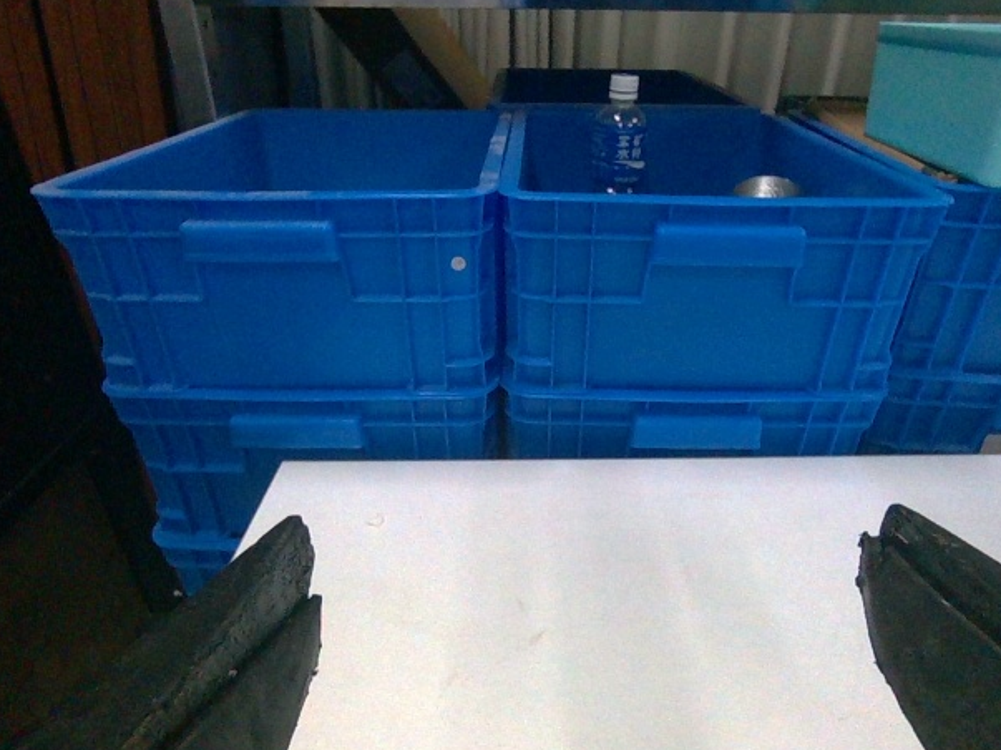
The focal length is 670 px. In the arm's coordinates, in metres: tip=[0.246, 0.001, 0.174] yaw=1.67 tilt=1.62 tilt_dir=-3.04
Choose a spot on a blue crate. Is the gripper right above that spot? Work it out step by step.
Blue crate: pixel (276, 249)
Where the gripper would land: below the image
Offset right in the image ≈ -0.180 m
Offset up in the image ≈ 0.363 m
Image right, in the arm's axes = (cos(yaw), sin(yaw)) = (cos(1.67), sin(1.67)) = (-0.099, 0.995)
Image up, in the arm's axes = (-sin(yaw), cos(yaw)) = (-0.995, -0.099)
Move = offset right * image right + offset up * image up = -0.180 * (-0.099, 0.995) + 0.363 * (-0.995, -0.099) = (-0.343, -0.215) m
Target = tip + move = (0.246, 0.001) + (-0.343, -0.215) = (-0.097, -0.214) m
Distance to move = sqrt((-0.343)^2 + (-0.215)^2) = 0.405 m
Lined up (within 0.02 m)? 0.405 >= 0.02, so no
